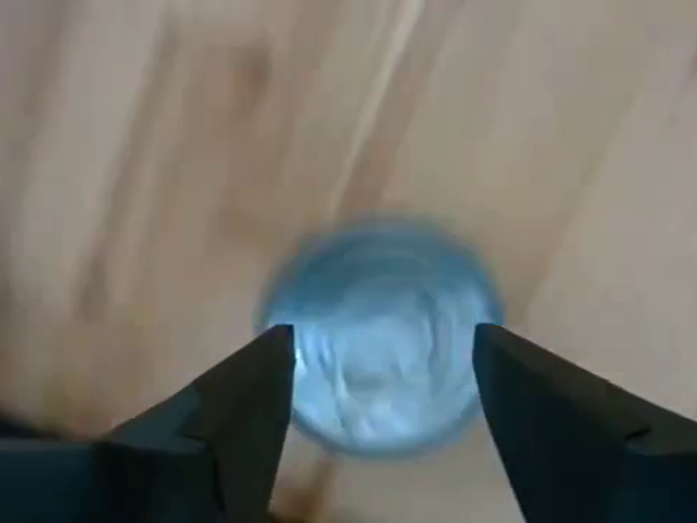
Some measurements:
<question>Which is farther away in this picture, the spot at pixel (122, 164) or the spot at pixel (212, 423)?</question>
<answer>spot at pixel (122, 164)</answer>
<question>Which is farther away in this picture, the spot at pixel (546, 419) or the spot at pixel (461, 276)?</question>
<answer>spot at pixel (461, 276)</answer>
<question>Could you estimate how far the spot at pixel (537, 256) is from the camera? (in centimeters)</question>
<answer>19.3</answer>
